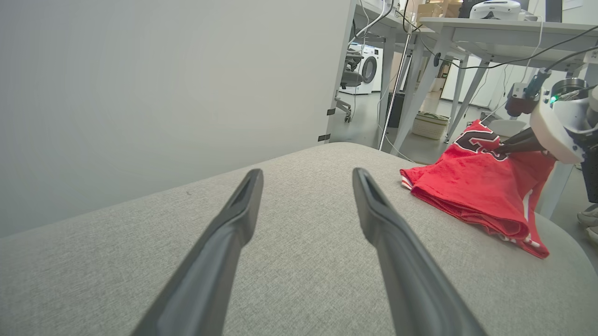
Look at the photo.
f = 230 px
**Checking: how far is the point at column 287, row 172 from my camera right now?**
Approximately 15 inches.

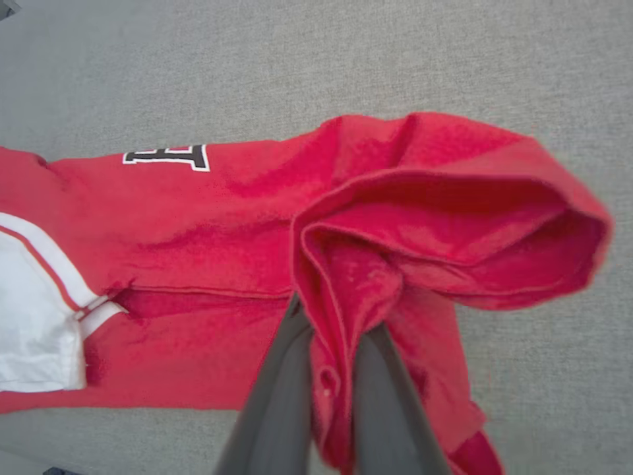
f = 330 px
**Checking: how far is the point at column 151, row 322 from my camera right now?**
Approximately 7 inches.

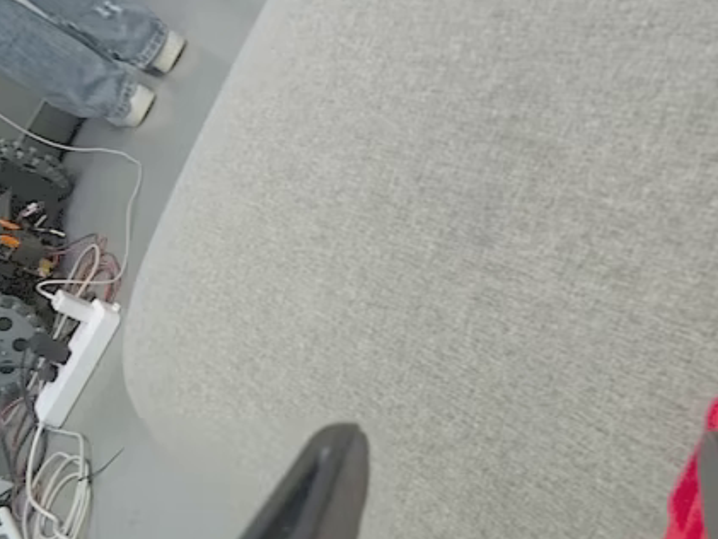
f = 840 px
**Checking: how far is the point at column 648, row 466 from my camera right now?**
Approximately 7 inches.

